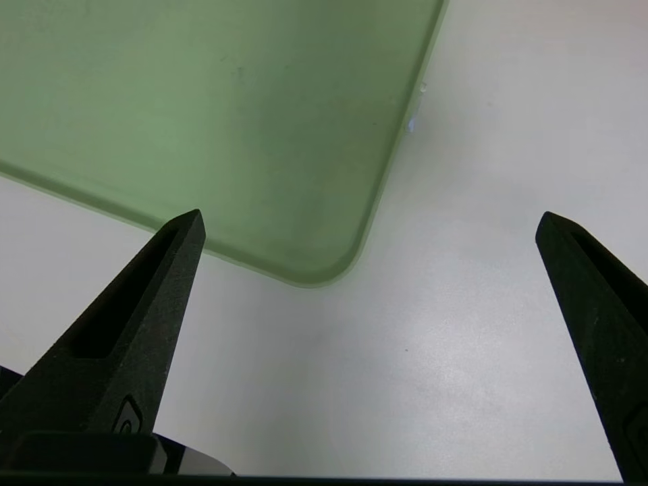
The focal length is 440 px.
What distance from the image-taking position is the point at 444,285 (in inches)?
10.60

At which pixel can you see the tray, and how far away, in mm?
[165, 100], 286 mm

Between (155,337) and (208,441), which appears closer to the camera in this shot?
(155,337)

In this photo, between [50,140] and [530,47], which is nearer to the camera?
[530,47]

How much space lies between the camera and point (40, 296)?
31.8 centimetres

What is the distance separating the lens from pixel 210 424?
12.01 inches

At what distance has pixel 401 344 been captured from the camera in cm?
27.7

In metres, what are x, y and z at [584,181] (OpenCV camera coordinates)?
(0.151, -0.036, 0.251)

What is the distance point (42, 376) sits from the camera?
0.069 m

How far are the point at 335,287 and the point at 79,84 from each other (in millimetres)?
219

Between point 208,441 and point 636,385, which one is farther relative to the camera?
point 208,441

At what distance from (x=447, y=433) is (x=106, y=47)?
0.335 m

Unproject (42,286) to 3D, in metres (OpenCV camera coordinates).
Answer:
(-0.202, 0.031, 0.317)

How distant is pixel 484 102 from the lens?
0.256 metres

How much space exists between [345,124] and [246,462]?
23.8cm

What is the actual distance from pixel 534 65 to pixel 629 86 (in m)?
0.053

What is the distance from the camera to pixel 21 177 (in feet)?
1.016

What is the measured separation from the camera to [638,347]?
0.072 metres
